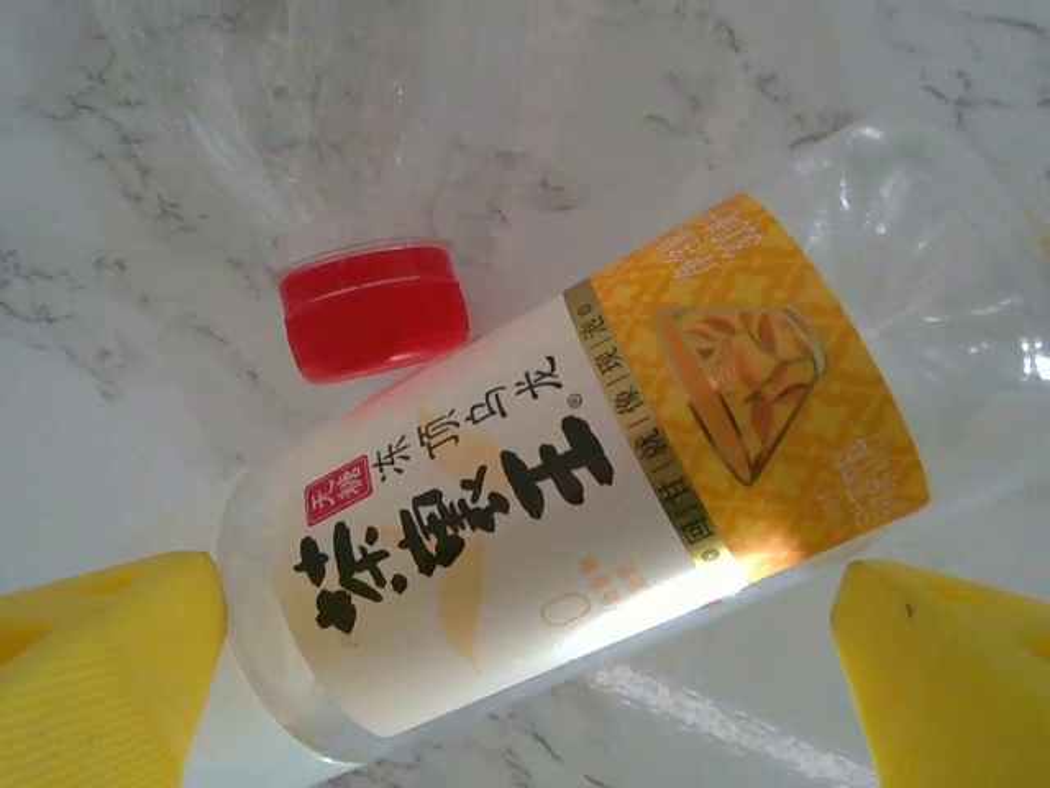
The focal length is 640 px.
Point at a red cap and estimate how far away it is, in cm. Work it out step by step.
Pixel: (369, 311)
Opposite edges: (285, 328), (460, 290)
Apparent size = sqrt((460 - 285)^2 + (328 - 290)^2) = 179 px
Real size: about 3.1 cm
Distance = focal length * real size / apparent size = 640 * 3.1 / 179 = 11.1 cm
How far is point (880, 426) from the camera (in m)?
0.073
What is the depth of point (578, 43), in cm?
12.7
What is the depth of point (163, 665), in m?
0.081
